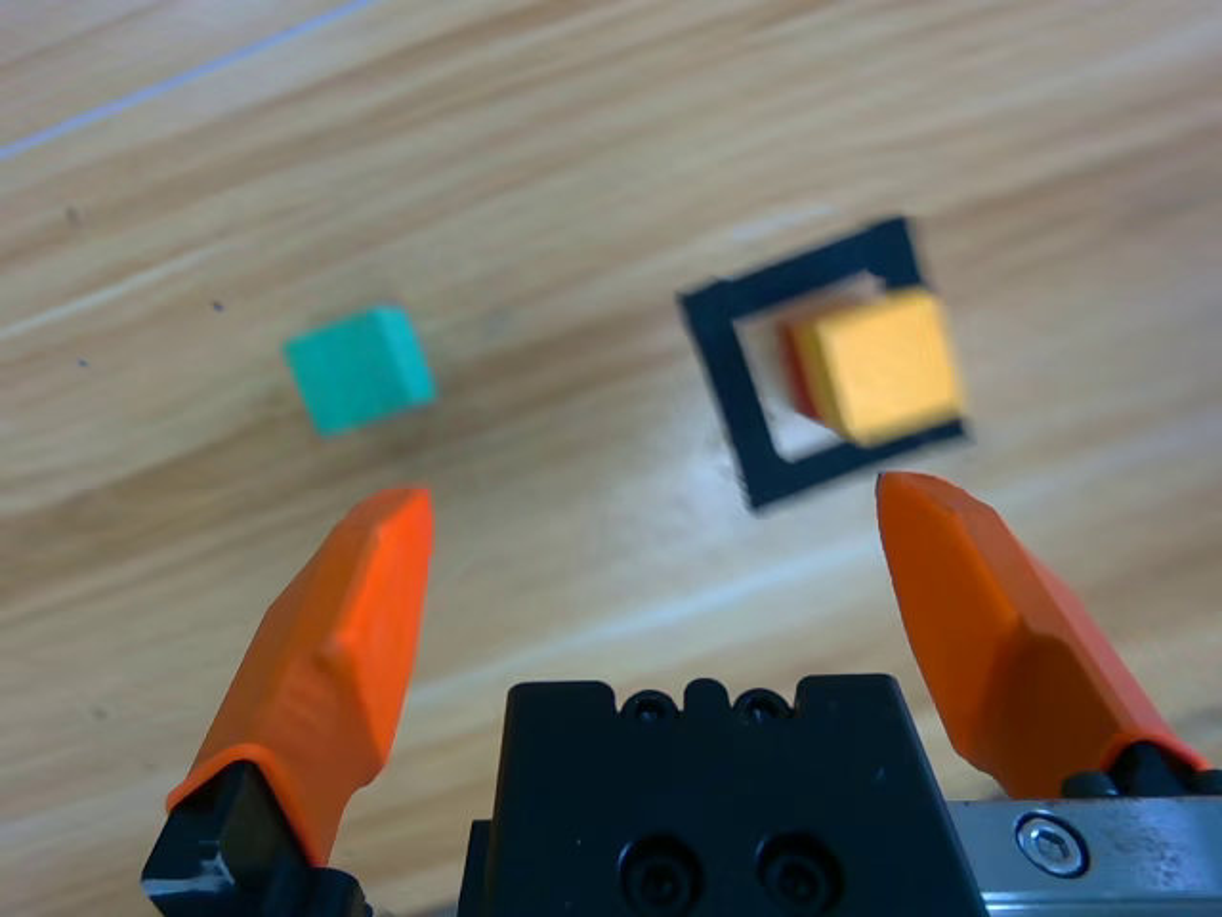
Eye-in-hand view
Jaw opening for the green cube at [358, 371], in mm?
Something like 51 mm.
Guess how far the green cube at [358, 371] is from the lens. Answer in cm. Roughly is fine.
Approximately 29 cm.
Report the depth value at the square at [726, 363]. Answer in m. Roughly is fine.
Roughly 0.32 m from the viewpoint.
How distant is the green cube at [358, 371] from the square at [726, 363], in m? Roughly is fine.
Just about 0.15 m.
